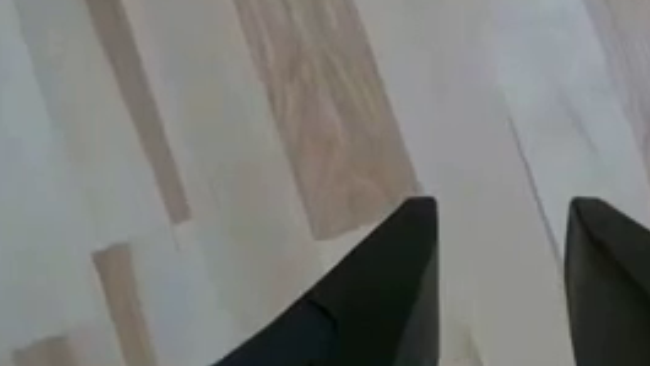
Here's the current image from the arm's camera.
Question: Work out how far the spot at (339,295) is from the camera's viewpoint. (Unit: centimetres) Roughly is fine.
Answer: 8 cm

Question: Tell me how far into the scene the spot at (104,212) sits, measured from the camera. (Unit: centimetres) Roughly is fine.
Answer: 33 cm

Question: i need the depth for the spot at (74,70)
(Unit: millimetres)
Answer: 332 mm

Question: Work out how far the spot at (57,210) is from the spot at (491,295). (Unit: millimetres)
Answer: 175 mm

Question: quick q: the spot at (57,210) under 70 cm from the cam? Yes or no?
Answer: yes

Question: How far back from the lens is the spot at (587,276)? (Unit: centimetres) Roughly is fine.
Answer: 9 cm

